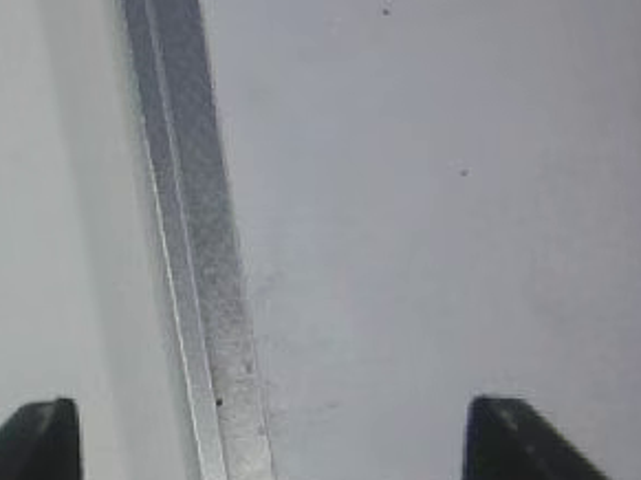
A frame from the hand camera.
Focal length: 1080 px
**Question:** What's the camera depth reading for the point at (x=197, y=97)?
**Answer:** ~0.23 meters

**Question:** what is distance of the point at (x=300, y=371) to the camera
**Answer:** ~0.25 meters

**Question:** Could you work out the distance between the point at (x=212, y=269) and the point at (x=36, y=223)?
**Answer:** ~0.04 meters

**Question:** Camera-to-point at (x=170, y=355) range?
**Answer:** ~0.25 meters

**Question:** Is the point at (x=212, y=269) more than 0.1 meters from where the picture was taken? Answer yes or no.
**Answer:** yes

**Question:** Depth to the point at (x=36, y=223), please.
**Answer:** ~0.23 meters

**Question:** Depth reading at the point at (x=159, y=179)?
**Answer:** ~0.24 meters

